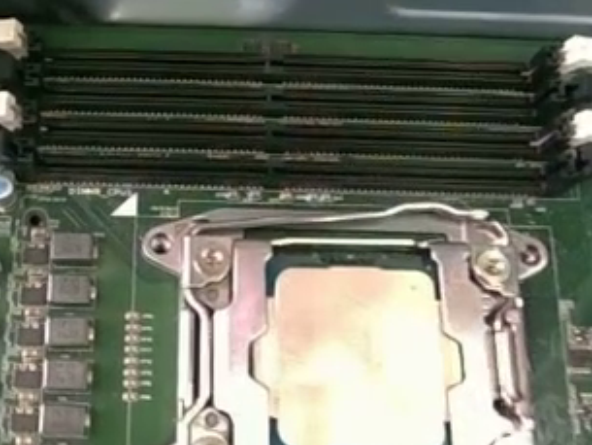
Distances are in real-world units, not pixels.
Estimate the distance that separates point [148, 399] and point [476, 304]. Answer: 8.2 cm
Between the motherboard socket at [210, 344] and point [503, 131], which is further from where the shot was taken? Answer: point [503, 131]
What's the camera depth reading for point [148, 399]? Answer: 18.0 cm
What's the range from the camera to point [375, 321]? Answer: 18.8 cm
